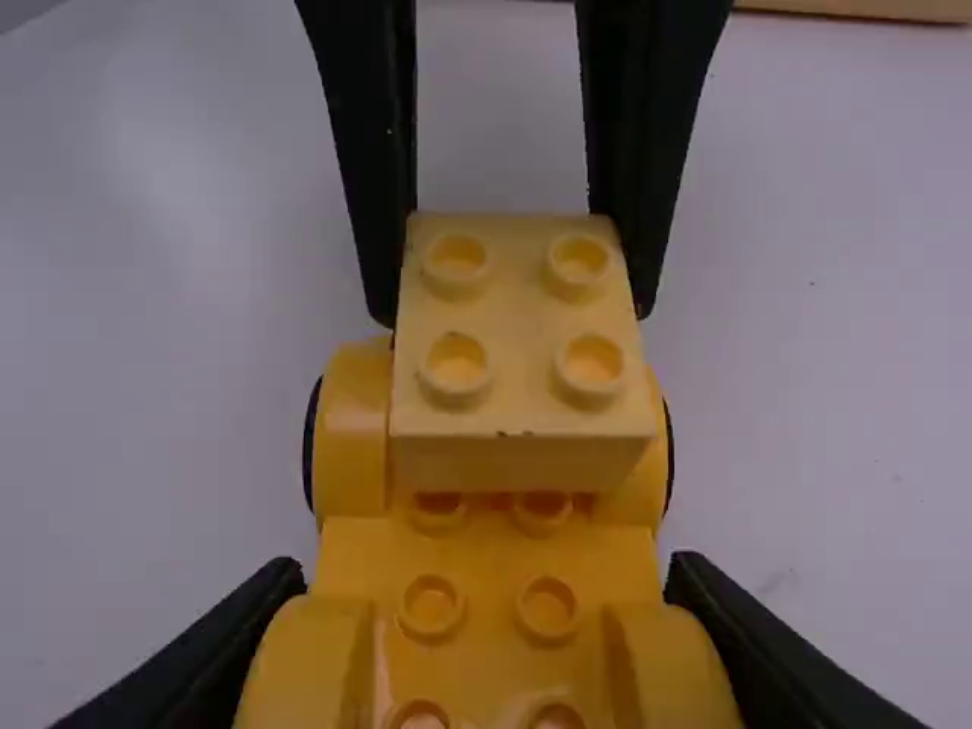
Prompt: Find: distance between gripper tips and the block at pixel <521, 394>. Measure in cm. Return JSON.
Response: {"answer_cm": 3.7}

